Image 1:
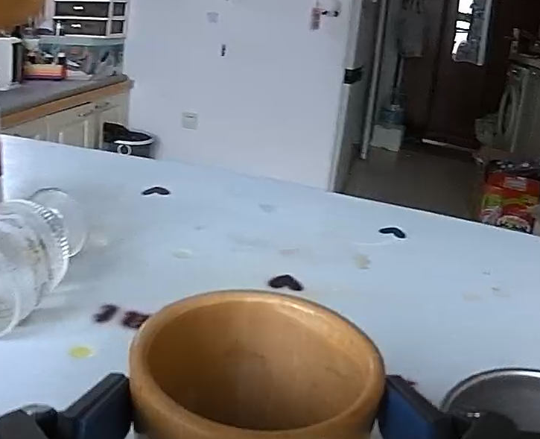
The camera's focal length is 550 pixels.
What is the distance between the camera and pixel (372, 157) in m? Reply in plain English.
The camera is separated from pixel (372, 157) by 3.65 metres.
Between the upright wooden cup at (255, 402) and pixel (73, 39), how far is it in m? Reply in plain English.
Pixel (73, 39) and the upright wooden cup at (255, 402) are 2.54 metres apart.
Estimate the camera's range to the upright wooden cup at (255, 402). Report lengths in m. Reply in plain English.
Judging by eye, the upright wooden cup at (255, 402) is 0.15 metres from the camera.
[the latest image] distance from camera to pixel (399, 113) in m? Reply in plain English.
Pixel (399, 113) is at a depth of 3.91 metres.
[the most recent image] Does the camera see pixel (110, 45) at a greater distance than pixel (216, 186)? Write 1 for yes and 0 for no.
1
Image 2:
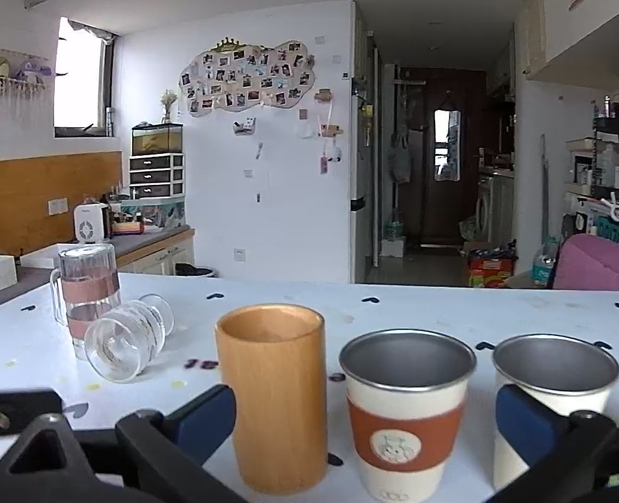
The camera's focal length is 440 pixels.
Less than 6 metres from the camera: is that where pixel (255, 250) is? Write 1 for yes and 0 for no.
1
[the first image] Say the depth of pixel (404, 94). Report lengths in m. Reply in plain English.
From the lens, pixel (404, 94) is about 4.19 metres away.
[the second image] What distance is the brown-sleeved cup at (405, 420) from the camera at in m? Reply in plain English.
The brown-sleeved cup at (405, 420) appears at a camera distance of 0.22 metres.
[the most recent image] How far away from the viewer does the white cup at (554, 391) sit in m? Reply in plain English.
From the lens, the white cup at (554, 391) is about 0.20 metres away.
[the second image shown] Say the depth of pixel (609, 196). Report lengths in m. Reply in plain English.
Pixel (609, 196) has a depth from the camera of 1.31 metres.
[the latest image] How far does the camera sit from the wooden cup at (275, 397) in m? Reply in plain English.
The wooden cup at (275, 397) is at a depth of 0.25 metres.
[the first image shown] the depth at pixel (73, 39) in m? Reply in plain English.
Along the camera's viewing axis, pixel (73, 39) is 2.35 metres out.
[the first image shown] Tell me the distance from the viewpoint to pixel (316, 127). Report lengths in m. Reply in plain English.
The camera's distance to pixel (316, 127) comes out to 2.47 metres.
